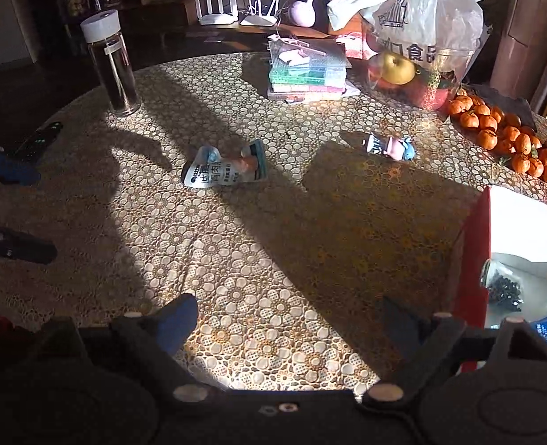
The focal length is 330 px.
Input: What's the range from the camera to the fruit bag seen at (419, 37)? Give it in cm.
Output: About 41.1 centimetres.
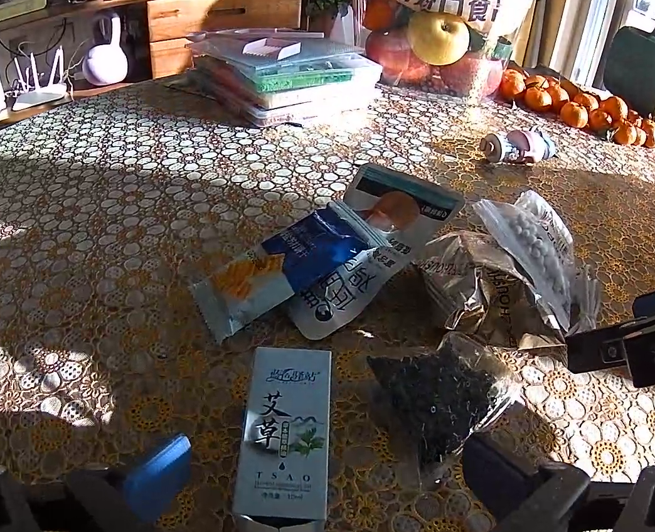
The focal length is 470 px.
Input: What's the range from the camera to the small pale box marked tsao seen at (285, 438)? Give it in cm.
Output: About 15.2 centimetres.
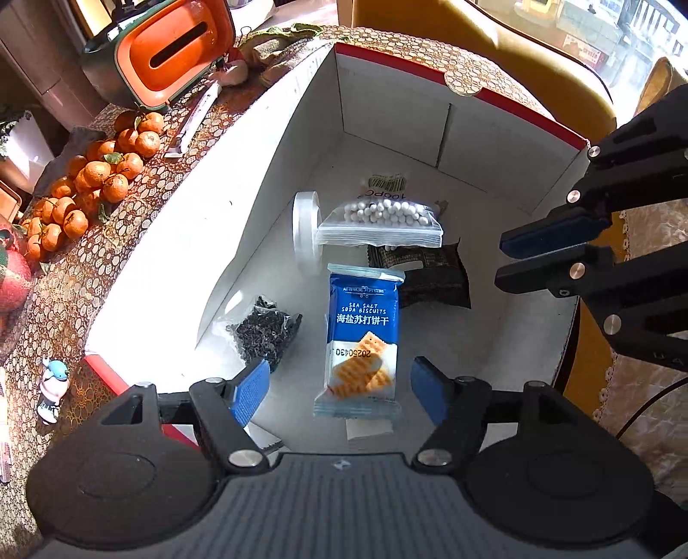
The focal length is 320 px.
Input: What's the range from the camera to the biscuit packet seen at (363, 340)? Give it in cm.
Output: About 18.7 centimetres.
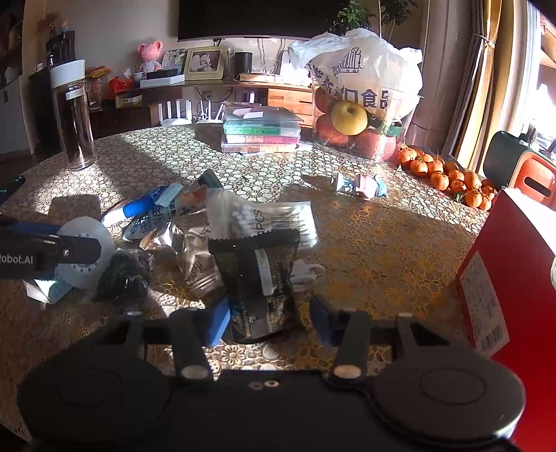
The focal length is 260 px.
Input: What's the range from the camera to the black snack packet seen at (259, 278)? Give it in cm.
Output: About 14.9 centimetres.
